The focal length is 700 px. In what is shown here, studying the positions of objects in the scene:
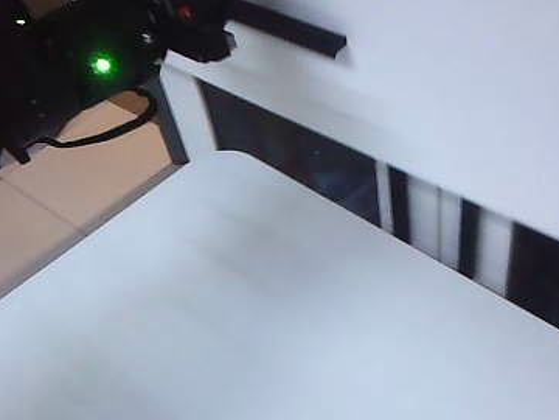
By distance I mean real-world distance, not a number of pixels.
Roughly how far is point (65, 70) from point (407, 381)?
1.064ft

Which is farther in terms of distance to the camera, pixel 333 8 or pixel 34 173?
pixel 34 173

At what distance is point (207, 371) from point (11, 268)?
1.358 meters

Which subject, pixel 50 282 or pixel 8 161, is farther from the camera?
pixel 50 282

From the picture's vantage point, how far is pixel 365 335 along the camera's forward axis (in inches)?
22.21

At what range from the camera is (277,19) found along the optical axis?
19.85 inches

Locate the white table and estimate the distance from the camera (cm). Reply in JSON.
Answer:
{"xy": [243, 397], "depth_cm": 54.2}

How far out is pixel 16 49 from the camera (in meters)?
0.379

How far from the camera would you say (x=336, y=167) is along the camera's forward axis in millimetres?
714

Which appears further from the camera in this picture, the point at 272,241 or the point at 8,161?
the point at 272,241

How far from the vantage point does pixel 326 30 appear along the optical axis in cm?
48.2

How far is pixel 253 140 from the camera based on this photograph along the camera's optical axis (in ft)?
2.625

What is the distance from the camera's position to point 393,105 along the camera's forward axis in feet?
1.583

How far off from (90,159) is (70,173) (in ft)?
0.235

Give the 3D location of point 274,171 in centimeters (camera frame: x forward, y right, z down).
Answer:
(72.3, -0.6, -3.8)

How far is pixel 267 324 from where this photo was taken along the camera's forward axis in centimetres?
58.8

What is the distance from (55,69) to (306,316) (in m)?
0.290

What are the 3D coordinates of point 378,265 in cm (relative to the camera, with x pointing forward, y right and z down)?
(61.4, 8.6, 4.8)
